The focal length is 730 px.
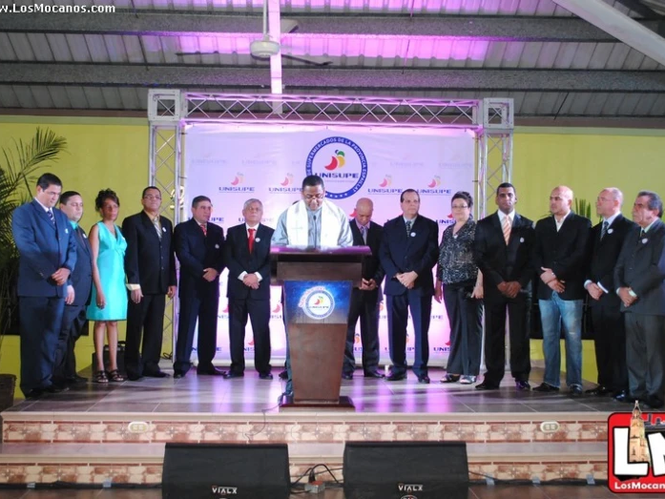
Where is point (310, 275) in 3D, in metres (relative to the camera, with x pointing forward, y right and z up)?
(4.71, -0.14, -0.16)

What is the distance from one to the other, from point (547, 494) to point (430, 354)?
9.15 feet

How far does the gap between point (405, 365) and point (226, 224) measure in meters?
2.15

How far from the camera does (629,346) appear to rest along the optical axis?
527 centimetres

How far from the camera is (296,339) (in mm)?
4750

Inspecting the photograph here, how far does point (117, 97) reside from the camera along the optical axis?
9388 mm

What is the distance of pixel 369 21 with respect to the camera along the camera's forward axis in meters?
8.17

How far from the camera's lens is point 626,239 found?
5365mm

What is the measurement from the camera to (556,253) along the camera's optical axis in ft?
18.5

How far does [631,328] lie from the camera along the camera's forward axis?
5256 millimetres

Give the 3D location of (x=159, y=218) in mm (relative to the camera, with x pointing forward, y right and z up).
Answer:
(6191, -1450, 265)

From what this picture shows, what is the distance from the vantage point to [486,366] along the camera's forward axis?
5.91 metres

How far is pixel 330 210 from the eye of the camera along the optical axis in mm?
5165

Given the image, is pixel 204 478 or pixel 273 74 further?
pixel 273 74

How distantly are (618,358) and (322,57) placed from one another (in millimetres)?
3563

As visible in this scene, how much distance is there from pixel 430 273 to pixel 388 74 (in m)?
3.78

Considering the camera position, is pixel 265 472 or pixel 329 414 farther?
pixel 329 414

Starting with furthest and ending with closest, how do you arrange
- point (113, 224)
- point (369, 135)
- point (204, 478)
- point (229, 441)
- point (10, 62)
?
point (10, 62) > point (369, 135) > point (113, 224) > point (229, 441) > point (204, 478)

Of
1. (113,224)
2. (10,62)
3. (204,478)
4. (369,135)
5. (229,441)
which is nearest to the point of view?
(204,478)

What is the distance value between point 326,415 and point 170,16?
17.1ft

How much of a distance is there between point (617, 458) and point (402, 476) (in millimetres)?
1287

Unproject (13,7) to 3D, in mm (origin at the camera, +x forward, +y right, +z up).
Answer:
(8004, -3448, 2623)

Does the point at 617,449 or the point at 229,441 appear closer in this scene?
the point at 617,449
